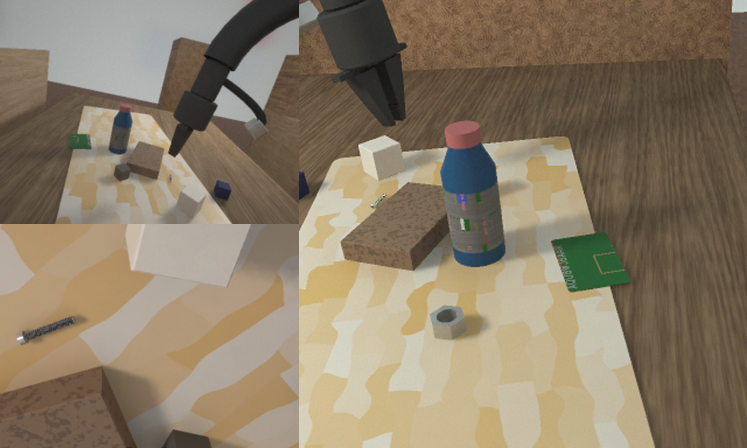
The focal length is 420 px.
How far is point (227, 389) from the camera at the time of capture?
0.234 m

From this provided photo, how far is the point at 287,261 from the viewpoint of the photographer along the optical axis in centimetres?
19.3

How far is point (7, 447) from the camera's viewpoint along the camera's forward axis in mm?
211

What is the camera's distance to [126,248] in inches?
7.13

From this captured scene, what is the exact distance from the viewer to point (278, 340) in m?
0.218

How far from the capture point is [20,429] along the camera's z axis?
205 mm
